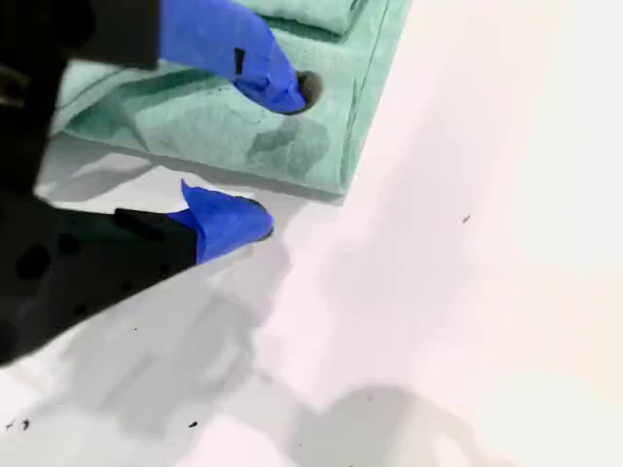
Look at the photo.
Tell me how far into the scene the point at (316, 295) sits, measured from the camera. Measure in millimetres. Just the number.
168

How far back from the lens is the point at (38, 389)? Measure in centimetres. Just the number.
19.4

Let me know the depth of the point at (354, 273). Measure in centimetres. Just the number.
16.6

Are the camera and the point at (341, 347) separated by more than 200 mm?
No

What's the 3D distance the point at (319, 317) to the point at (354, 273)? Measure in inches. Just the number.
0.9

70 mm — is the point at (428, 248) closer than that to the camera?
No

